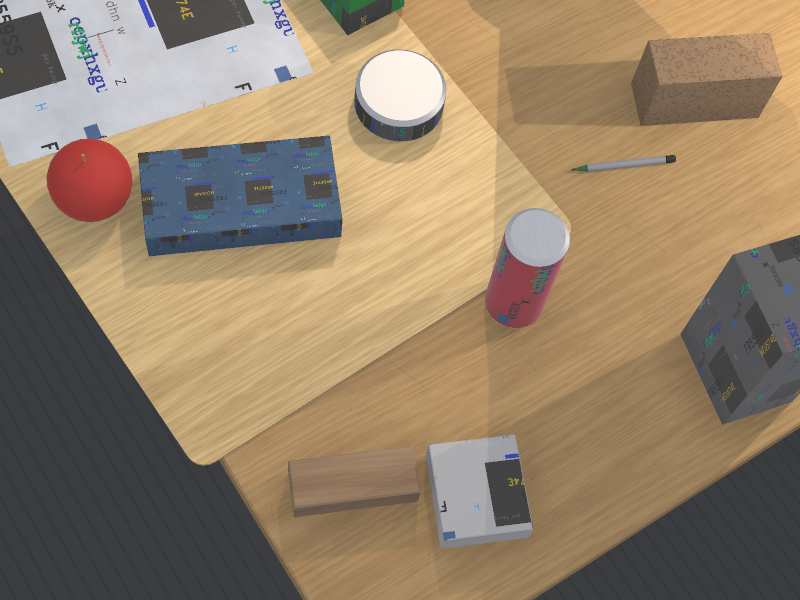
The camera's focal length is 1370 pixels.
> Does the camera see the block located at (353, 481) from a shorter distance than the pen located at (627, 163)? True or false?
True.
> Range to the box located at (478, 491)?
~3.7 feet.
> Give me the depth of the can located at (399, 95).
~4.1 feet.
> Guess how far pixel (24, 223) is from the lens.
~6.9 feet.
> From the camera, how far is pixel (389, 147)?
~4.2 feet.
> How far off is the block located at (353, 481) from the box located at (478, 491)?
~0.3 feet.
> Depth of pixel (47, 39) from the viewer?
~4.3 feet.
